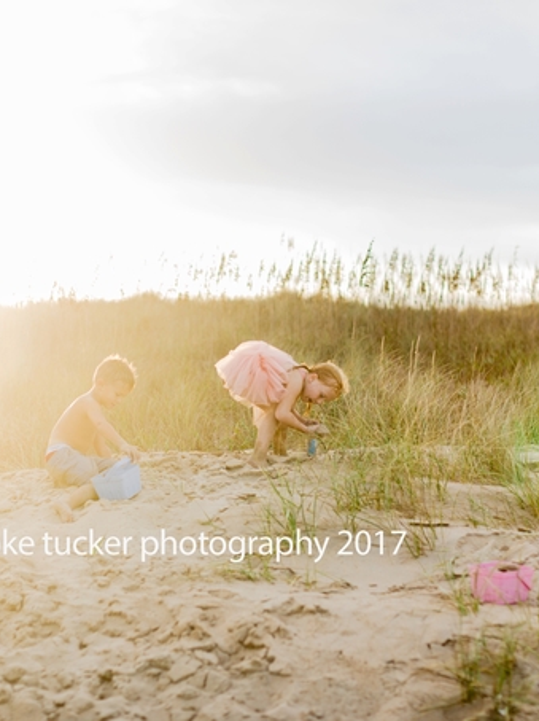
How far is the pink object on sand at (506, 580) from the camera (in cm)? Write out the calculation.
Endpoints: (471, 583), (532, 583)
Physical size ≈ 22.6 cm
Size in the image = 532 − 471 = 61 px
Focal length ≈ 850 px
Distance from the camera = focal length × physical size / size in the image = 850 × 22.6 / 61 = 314.9 cm
